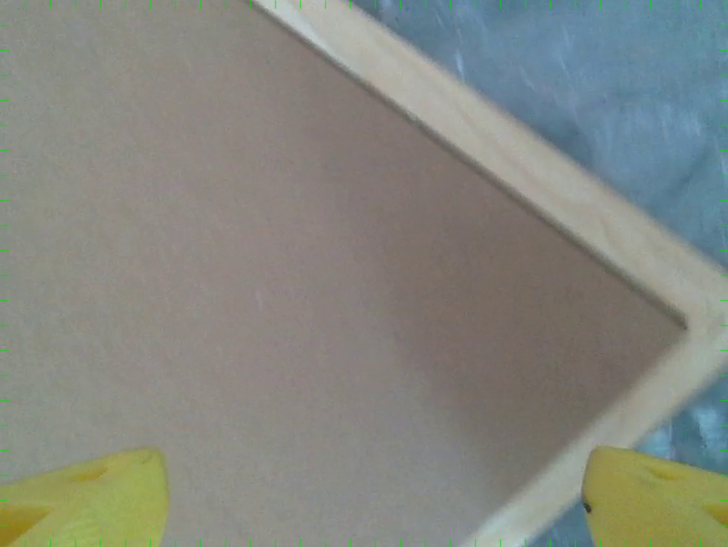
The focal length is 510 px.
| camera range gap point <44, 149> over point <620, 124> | 0.067 m |
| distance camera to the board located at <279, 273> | 0.186 m |
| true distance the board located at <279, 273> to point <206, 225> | 0.034 m |
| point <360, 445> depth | 0.191 m |
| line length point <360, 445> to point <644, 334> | 0.106 m |
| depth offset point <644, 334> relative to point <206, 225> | -0.041 m |
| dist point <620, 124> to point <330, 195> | 0.091 m |
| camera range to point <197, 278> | 0.199 m |
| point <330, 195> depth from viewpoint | 0.174 m |
